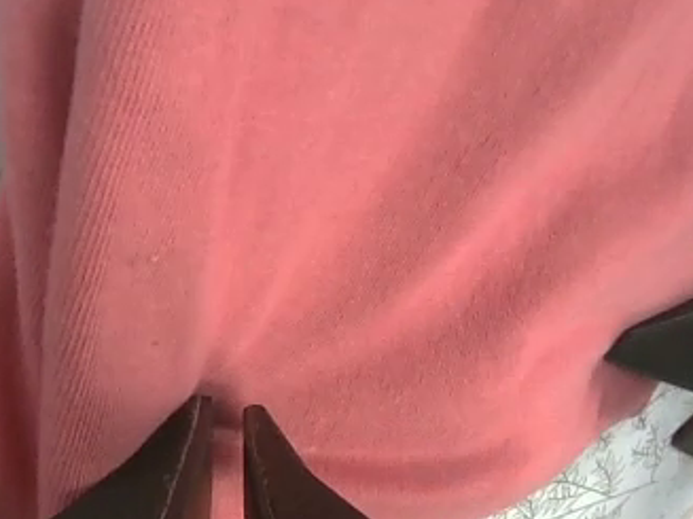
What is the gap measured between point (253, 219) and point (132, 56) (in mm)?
40

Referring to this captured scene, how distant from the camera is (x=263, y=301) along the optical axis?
0.489 ft

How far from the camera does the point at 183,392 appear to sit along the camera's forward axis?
135 millimetres

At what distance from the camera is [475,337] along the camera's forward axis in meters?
0.195

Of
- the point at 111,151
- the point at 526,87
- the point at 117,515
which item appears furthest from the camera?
the point at 526,87

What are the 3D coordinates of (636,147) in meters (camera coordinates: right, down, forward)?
(0.068, -0.026, 0.212)

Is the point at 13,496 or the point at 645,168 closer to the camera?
the point at 13,496

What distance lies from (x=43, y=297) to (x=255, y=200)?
4.0cm

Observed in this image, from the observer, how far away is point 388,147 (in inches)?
6.22

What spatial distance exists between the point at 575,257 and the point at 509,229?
0.081 feet

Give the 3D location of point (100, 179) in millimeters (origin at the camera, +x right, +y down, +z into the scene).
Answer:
(-33, -11, 109)

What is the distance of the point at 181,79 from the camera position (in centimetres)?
11.2

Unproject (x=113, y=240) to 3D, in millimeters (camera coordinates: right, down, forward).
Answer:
(-32, -3, 113)

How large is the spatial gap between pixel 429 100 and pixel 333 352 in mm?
52

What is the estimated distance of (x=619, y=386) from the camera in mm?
275

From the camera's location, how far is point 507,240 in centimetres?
19.3

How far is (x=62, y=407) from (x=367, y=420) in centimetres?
8.3

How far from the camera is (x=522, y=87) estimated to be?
174mm

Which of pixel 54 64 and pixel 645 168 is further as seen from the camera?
pixel 645 168

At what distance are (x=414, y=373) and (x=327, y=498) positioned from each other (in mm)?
93

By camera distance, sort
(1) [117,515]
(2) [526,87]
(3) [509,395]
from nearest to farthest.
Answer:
1. (1) [117,515]
2. (2) [526,87]
3. (3) [509,395]

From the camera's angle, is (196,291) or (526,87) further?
(526,87)

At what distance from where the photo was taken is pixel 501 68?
0.555 feet
